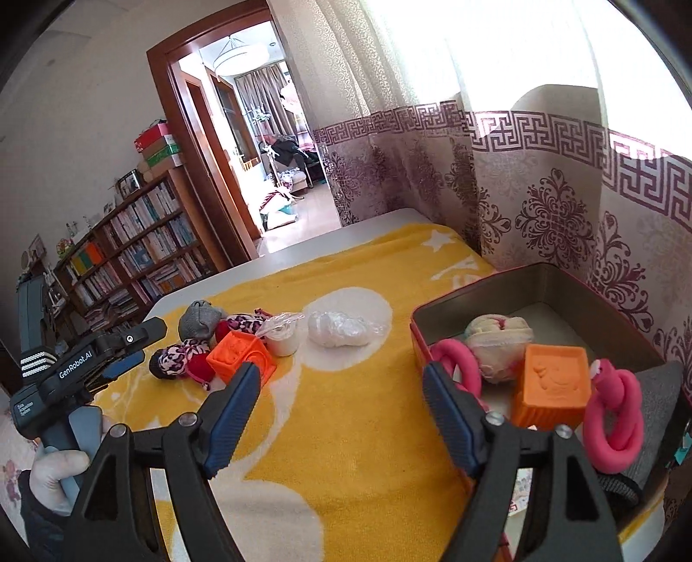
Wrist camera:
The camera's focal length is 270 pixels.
1. With equal real widths, which would appear wider in the image: the small white roll at (x=282, y=340) or the orange cube at (x=553, y=387)?
The orange cube
2. If the orange cube at (x=553, y=387) were knocked straight sideways toward the closer of the photo's left and right edges, which edge would it head for, right or left?
Right
3. Leaving out the nearer of the orange cube at (x=553, y=387) and the small white roll at (x=282, y=340) to the camera, is the orange cube at (x=553, y=387) the one left?
No
